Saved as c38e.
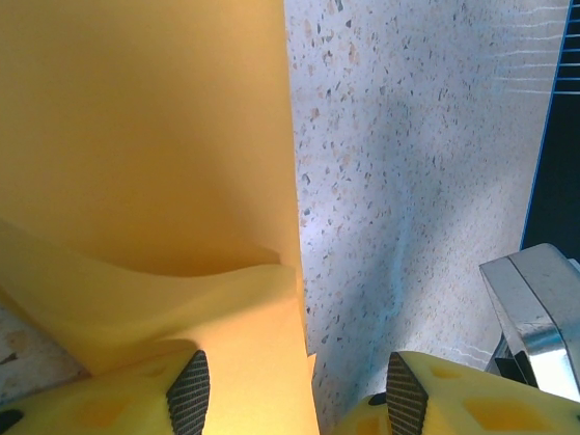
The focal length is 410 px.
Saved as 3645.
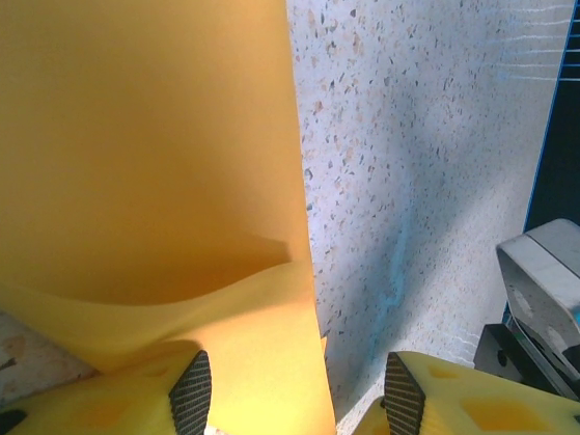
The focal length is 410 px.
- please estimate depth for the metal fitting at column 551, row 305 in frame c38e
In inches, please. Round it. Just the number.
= 4
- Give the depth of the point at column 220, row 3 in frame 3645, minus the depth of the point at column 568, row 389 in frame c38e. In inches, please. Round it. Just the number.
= -1
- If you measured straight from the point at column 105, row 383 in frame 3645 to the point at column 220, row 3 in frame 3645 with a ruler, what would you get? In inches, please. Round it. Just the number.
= 3
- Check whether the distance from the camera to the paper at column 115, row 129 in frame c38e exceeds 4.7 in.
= no
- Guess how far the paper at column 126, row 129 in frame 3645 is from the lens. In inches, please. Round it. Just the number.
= 3
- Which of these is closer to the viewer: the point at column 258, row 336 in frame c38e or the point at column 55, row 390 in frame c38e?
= point at column 55, row 390 in frame c38e
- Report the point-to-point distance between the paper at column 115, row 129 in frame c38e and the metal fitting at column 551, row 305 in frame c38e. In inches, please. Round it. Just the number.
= 4
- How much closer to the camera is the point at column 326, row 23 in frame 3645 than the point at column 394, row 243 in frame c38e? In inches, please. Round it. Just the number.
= 3
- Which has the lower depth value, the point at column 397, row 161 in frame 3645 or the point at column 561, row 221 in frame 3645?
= point at column 561, row 221 in frame 3645
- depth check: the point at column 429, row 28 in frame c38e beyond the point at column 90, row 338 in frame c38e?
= yes
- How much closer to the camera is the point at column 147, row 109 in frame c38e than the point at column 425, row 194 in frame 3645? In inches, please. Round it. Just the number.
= 5
